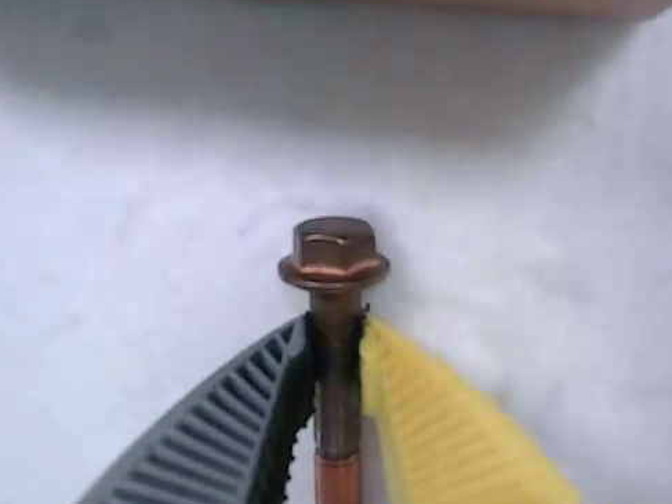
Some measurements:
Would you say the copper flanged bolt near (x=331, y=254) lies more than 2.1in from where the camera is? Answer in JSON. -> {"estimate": true}
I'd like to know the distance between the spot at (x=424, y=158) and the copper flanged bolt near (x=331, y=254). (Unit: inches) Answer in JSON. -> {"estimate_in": 1.1}
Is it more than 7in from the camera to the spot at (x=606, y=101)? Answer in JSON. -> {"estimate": false}
